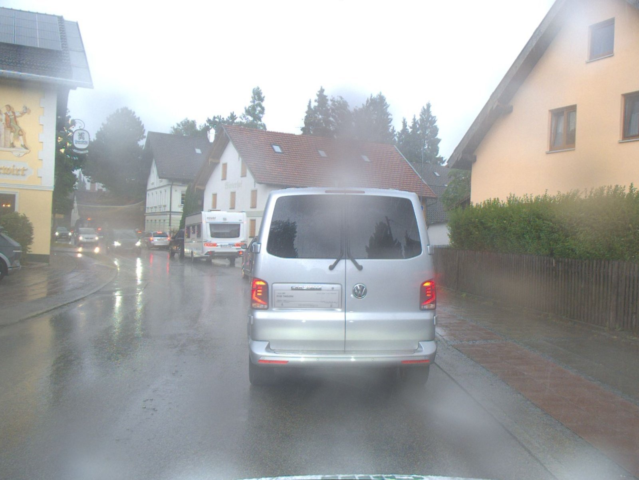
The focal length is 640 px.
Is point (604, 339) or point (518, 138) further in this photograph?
point (518, 138)

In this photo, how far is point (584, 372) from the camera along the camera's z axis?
704 cm

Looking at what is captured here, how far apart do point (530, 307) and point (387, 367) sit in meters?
7.63

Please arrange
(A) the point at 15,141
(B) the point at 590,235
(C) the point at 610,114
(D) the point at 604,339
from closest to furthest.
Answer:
1. (D) the point at 604,339
2. (B) the point at 590,235
3. (C) the point at 610,114
4. (A) the point at 15,141

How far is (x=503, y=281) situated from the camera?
13.8 meters

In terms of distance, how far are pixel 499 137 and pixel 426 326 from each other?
1638 cm

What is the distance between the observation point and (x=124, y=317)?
12.6 metres

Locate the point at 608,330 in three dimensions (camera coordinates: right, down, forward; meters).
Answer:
(4.45, 1.33, 9.83)

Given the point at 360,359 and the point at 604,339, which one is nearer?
the point at 360,359

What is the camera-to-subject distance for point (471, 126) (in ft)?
69.4

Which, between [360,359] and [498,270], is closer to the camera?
[360,359]

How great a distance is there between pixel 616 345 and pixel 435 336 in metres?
4.85

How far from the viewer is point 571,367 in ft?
23.9

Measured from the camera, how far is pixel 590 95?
57.5 ft

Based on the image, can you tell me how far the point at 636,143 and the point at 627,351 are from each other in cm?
982

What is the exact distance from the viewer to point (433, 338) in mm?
5895

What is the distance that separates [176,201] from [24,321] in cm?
5852

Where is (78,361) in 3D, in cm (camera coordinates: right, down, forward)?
(-291, 140, 789)

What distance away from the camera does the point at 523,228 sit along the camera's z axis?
13191 mm

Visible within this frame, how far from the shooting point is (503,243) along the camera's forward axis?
14.2 meters

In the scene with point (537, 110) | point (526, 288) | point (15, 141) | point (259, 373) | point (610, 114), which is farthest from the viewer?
point (15, 141)

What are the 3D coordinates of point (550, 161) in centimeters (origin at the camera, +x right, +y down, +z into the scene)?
(684, -219, 1883)

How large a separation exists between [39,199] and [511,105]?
58.6 feet
